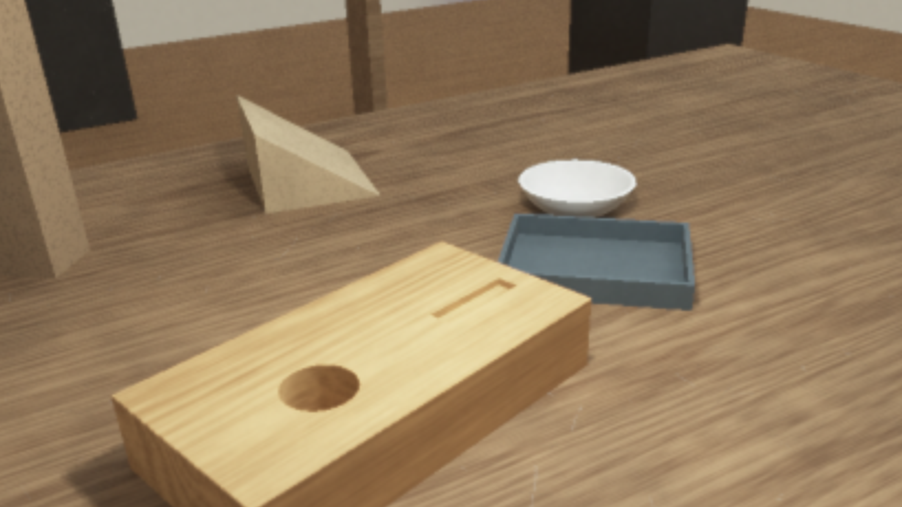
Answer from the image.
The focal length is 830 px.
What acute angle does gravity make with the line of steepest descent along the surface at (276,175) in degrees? 0
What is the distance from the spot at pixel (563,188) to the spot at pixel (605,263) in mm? 120
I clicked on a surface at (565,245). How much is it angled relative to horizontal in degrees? 2
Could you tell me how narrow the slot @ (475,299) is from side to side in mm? 13
